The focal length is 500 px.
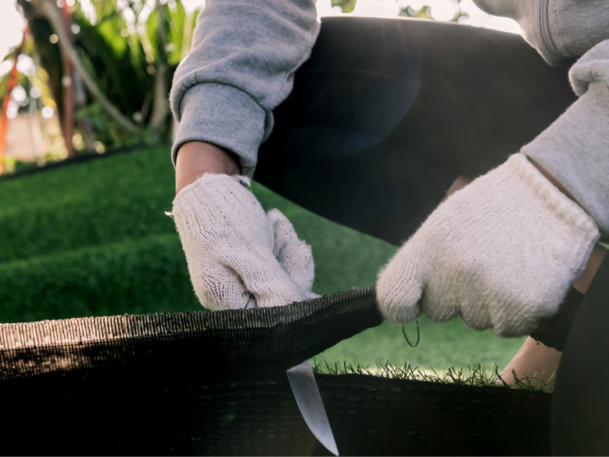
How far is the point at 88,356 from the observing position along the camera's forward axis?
477mm

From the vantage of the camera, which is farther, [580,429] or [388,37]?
[388,37]

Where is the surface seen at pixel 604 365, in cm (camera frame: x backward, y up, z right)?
(-41, -11, 25)

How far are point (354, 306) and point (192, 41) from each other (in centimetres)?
58

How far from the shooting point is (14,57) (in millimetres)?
3372

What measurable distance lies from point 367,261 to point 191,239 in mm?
1172

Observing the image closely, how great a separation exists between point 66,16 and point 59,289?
196 centimetres

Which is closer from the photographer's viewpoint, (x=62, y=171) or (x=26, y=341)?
(x=26, y=341)

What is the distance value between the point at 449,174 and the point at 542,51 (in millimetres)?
268

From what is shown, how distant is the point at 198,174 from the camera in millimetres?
722

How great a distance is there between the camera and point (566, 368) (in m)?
0.43

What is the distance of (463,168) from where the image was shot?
2.84 ft

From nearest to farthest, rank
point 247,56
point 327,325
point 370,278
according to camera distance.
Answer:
point 327,325 → point 247,56 → point 370,278

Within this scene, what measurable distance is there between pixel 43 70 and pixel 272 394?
11.3ft

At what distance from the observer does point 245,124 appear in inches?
30.4

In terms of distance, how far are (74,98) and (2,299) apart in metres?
1.87

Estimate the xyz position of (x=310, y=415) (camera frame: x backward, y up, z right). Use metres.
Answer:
(-0.52, -0.20, 0.01)

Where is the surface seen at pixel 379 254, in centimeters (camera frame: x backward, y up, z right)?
(-178, -9, 27)

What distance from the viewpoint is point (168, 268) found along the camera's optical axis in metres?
1.63

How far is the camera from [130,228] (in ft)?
5.89

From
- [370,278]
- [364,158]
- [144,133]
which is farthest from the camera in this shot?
[144,133]

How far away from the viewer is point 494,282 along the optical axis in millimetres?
467

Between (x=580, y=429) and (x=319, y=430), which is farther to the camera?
(x=319, y=430)
